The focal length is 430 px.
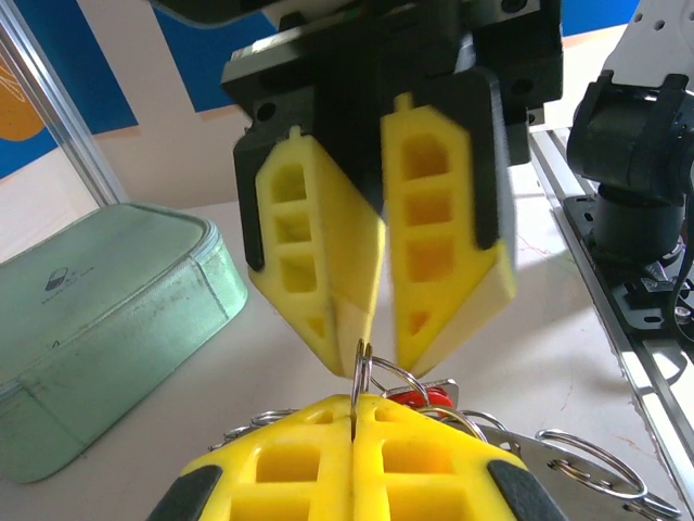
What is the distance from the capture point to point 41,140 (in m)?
0.697

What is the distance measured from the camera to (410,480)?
62 mm

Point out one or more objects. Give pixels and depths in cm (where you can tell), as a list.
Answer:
- red tag (418, 398)
- pale green case (98, 314): 33.9 cm

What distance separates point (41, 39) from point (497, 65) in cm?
80.6

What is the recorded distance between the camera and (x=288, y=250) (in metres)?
0.110

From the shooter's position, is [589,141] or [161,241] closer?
[589,141]

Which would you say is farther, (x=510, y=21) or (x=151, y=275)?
(x=151, y=275)

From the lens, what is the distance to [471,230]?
0.091 m

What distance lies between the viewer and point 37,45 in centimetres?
66.4

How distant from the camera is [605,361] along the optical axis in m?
0.297

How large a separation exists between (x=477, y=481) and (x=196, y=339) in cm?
37.9

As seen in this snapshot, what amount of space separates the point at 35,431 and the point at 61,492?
0.165ft

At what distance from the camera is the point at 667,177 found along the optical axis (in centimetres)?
28.7

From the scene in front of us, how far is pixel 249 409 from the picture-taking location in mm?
336

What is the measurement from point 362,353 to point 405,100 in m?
0.062

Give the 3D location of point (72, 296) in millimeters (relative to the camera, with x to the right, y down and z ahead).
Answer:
(-240, 32, 369)

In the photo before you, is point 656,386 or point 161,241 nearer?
point 656,386

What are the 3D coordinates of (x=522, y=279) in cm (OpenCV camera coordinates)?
(15.7, 1.8, 38.4)
